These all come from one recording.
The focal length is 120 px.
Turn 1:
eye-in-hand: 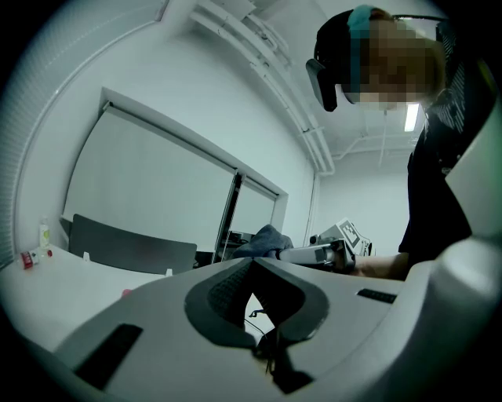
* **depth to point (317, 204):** 2.4 metres
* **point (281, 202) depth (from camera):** 1.7 metres
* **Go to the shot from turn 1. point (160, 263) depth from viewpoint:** 0.6 metres
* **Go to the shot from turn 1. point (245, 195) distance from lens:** 1.4 metres
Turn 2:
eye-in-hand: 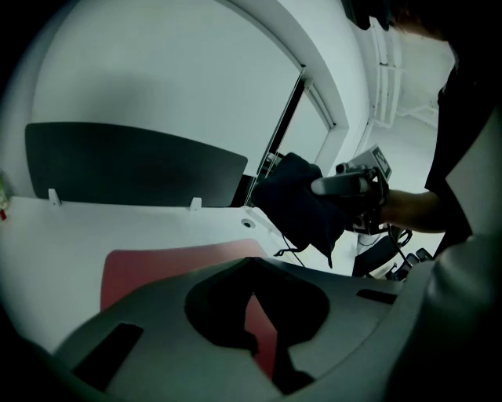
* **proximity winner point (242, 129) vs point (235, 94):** point (235, 94)
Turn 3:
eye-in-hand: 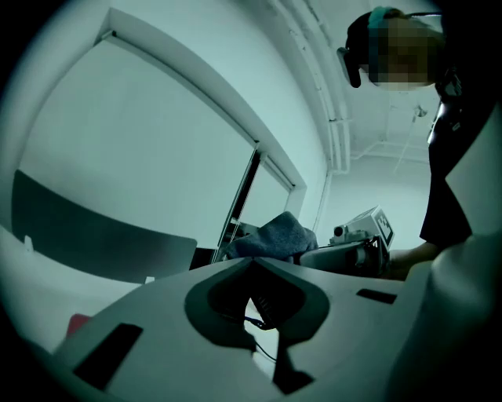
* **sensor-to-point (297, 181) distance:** 1.4 metres
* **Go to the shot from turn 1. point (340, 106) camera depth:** 1.4 metres
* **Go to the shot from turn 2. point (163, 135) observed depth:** 0.3 metres
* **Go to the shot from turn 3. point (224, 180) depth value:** 0.8 metres
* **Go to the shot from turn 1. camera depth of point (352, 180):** 2.0 metres
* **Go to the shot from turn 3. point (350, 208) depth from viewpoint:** 1.9 metres
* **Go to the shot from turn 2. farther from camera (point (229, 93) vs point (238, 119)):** point (238, 119)
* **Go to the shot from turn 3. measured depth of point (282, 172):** 1.3 metres
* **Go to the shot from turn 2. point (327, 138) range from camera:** 1.2 metres
